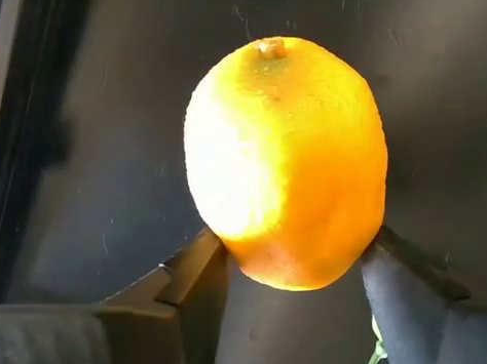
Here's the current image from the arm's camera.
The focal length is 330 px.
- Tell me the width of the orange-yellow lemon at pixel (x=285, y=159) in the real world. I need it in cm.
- ~5.2 cm
